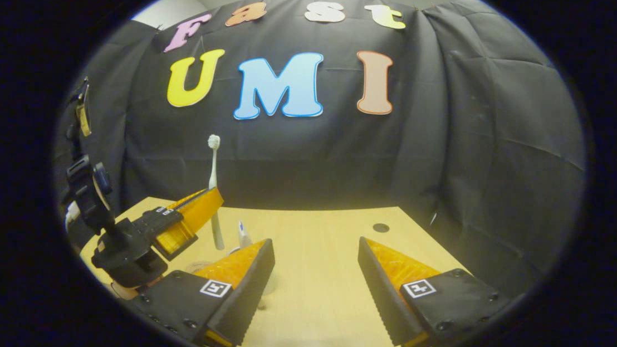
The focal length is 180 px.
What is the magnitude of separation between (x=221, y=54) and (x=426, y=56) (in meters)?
0.925

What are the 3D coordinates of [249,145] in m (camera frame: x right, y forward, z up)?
(-0.228, 0.661, 0.123)

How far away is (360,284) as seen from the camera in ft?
0.953

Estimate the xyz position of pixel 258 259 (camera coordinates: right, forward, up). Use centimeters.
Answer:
(-3.6, 11.0, -6.8)

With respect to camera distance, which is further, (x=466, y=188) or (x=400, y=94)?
(x=400, y=94)

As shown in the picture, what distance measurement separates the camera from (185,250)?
345mm

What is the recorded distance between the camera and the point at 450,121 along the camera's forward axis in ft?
1.798

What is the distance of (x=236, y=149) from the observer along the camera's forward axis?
0.666 metres

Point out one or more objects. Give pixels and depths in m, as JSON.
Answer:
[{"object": "desk", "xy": [319, 244], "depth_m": 0.439}]

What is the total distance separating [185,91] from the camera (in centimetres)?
59.8

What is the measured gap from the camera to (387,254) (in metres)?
0.108

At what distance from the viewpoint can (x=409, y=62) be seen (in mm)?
542

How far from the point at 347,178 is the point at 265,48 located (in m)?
0.719

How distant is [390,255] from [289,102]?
644 millimetres

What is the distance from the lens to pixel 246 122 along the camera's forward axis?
64.1cm

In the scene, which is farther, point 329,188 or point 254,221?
point 329,188

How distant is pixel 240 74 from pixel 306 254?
765 mm
